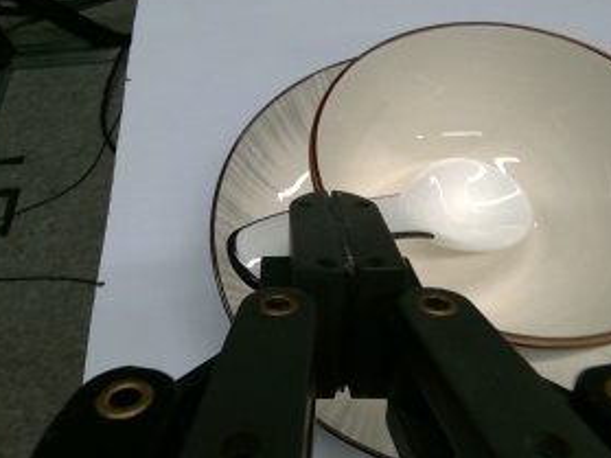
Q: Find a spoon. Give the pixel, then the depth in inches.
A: (445, 202), 7.2 inches
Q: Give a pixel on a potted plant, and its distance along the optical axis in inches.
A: I'd need a view that shows the potted plant, and this one doesn't.
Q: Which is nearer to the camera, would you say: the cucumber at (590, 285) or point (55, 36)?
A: I can't find the cucumber in this picture.
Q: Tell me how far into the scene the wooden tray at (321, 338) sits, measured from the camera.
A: I can't tell, because I don't see any wooden tray.
